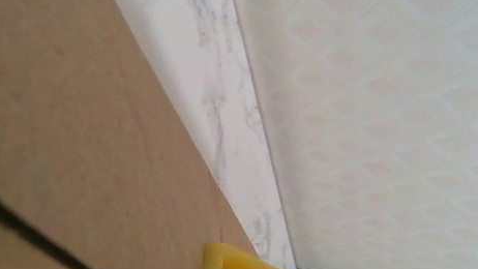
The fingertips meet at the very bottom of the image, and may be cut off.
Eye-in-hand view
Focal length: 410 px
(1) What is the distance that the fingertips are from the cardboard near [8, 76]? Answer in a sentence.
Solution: The cardboard near [8, 76] sits 2.5 in from the gripper's fingertips.
